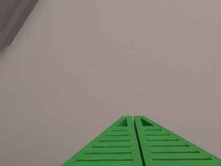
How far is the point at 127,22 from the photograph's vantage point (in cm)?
18.4

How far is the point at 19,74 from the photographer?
0.205m

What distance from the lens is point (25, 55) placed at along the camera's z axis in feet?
0.660

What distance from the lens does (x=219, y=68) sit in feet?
0.601

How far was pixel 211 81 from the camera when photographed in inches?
7.32

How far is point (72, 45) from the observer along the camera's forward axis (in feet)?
0.636
